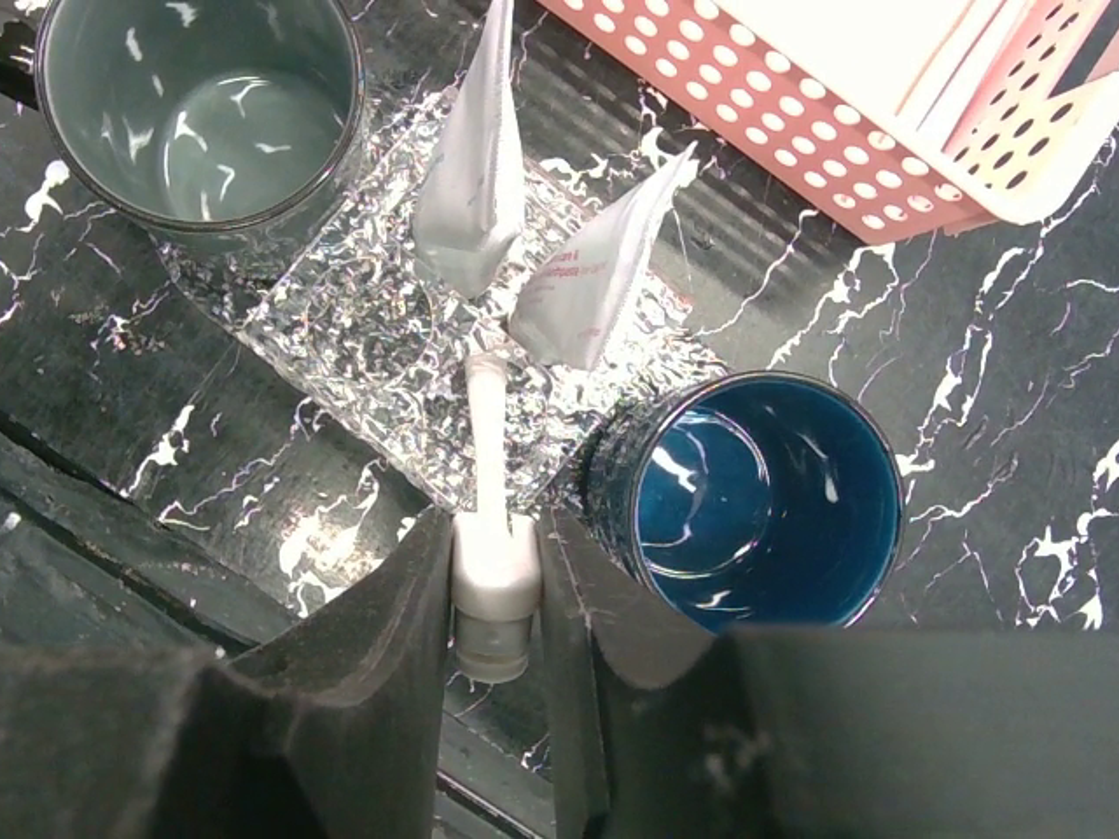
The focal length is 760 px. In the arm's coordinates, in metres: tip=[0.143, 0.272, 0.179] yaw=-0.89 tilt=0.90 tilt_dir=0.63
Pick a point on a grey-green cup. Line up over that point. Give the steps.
Grey-green cup: at (198, 97)
Where the gripper would land: (466, 516)
Gap right in the image: about -0.100 m
Gap up in the image: about 0.152 m
Image right, in the arm's axes = (cos(yaw), sin(yaw)) = (cos(-0.89), sin(-0.89)) = (0.629, -0.777)
Image up, in the arm's axes = (-sin(yaw), cos(yaw)) = (0.777, 0.629)
Move = gap right * image right + gap up * image up = -0.100 * (0.629, -0.777) + 0.152 * (0.777, 0.629) = (0.055, 0.173) m
Goal = tip + move = (0.143, 0.272) + (0.055, 0.173) = (0.198, 0.445) m
Distance to move = sqrt(0.055^2 + 0.173^2) = 0.182 m
Lined up before moving (within 0.02 m)? 0.182 >= 0.02, so no
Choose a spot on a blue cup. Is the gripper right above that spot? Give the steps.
Blue cup: at (743, 485)
Where the gripper would land: (466, 516)
Gap right in the image: about 0.118 m
Gap up in the image: about -0.003 m
Image right, in the arm's axes = (cos(yaw), sin(yaw)) = (cos(-0.89), sin(-0.89)) = (0.629, -0.777)
Image up, in the arm's axes = (-sin(yaw), cos(yaw)) = (0.777, 0.629)
Move = gap right * image right + gap up * image up = 0.118 * (0.629, -0.777) + (-0.003) * (0.777, 0.629) = (0.072, -0.094) m
Goal = tip + move = (0.143, 0.272) + (0.072, -0.094) = (0.215, 0.178) m
Distance to move = sqrt(0.072^2 + (-0.094)^2) = 0.118 m
Lined up (within 0.02 m)? 0.118 >= 0.02, so no
